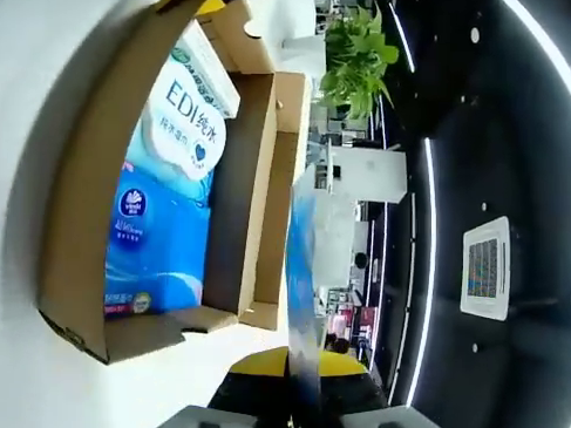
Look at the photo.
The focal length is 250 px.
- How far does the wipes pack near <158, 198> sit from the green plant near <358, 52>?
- 25.9 in.
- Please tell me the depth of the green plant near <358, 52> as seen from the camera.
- 21.8 in.
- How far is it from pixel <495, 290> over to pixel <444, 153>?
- 95.8 in.
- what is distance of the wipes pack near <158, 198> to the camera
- 6.0 in.
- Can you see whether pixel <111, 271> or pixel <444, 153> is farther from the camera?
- Pixel <444, 153>.
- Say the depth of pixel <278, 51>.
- 23.4 in.
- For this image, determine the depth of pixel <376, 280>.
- 211.4 in.
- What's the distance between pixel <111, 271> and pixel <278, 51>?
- 27.5 in.
